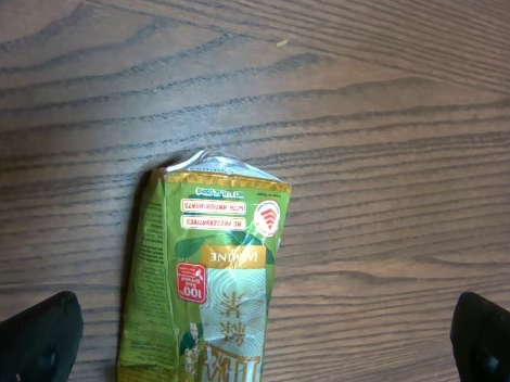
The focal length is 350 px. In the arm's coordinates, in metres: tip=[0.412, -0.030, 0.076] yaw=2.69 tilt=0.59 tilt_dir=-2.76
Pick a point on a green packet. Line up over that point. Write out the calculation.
Green packet: pixel (214, 207)
Spot straight below the gripper: (215, 276)
Offset right in the image ≈ 0.000 m
Offset up in the image ≈ 0.025 m
Image right, in the arm's axes = (cos(yaw), sin(yaw)) = (cos(2.69), sin(2.69)) = (-0.900, 0.436)
Image up, in the arm's axes = (-sin(yaw), cos(yaw)) = (-0.436, -0.900)
Move = offset right × image right + offset up × image up = 0.000 × (-0.900, 0.436) + 0.025 × (-0.436, -0.900) = (-0.011, -0.023) m
Target = tip + move = (0.412, -0.030) + (-0.011, -0.023) = (0.401, -0.053) m
Length of the move = √((-0.011)² + (-0.023)²) = 0.025 m
Lined up already (within 0.02 m)? 0.025 ≥ 0.02, so no
